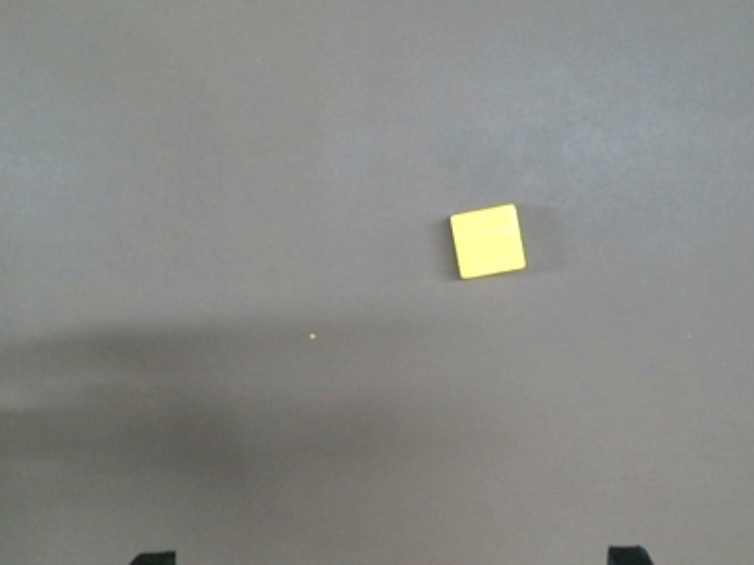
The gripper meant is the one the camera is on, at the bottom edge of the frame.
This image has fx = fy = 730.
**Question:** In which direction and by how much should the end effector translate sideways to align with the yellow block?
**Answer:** 51 mm right

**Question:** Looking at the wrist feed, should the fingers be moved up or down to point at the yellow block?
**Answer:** up

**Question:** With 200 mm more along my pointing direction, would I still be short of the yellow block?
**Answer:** yes

